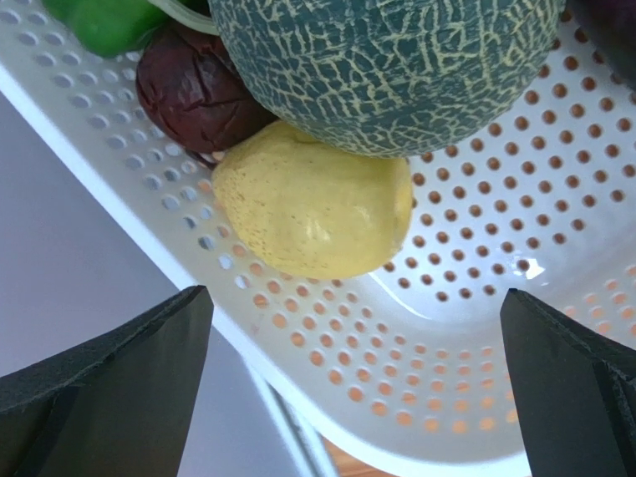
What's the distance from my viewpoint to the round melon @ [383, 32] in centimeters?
14.1 centimeters.

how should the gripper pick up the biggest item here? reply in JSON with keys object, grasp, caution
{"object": "green netted melon-like item", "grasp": "open wide and grip across its narrower side if it fits", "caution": "lift slowly, it is round and may roll into its neighbours"}

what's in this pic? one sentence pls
A white perforated basket holds a green netted melon-like item, a yellow lumpy one, a wrinkled maroon one and parts of green and dark purple items, with two dark gripper fingers at the bottom.

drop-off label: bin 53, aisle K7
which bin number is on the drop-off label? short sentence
The label says bin 53.

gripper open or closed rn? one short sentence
The gripper is open.

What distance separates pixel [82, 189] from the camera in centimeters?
31.6 centimeters.

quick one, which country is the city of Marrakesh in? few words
Morocco, in North Africa

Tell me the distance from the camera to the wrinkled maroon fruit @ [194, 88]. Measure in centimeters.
22.4 centimeters.

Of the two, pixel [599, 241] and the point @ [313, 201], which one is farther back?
Pixel [599, 241].

